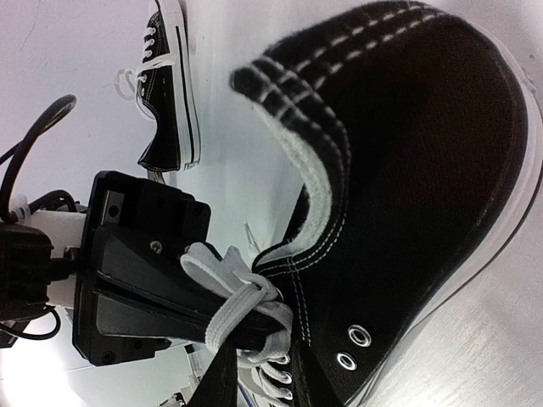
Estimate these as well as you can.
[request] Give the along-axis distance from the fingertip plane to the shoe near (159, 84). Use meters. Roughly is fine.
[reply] 0.28
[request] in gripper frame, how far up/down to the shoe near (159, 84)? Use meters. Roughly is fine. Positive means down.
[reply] -0.08
